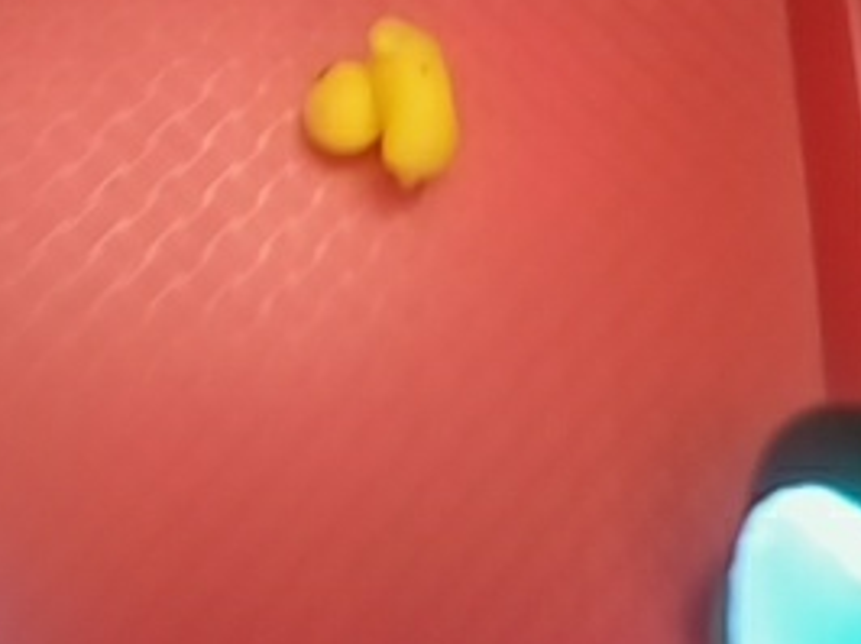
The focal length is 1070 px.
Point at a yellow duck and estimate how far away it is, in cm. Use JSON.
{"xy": [390, 101], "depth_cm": 20.5}
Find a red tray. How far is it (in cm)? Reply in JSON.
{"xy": [318, 487], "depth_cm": 21.9}
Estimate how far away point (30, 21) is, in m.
0.229
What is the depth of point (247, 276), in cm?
22.4
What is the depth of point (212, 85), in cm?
23.0
